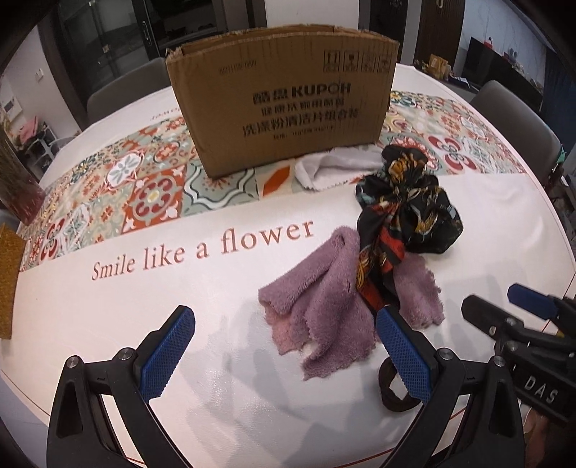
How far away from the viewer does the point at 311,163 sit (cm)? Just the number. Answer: 22.7
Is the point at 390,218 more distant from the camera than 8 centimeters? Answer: yes
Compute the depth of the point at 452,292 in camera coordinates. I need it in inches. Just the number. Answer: 6.6
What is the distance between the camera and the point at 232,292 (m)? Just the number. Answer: 0.185
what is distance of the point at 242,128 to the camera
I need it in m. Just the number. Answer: 0.200
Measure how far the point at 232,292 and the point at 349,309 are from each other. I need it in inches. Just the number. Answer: 3.9
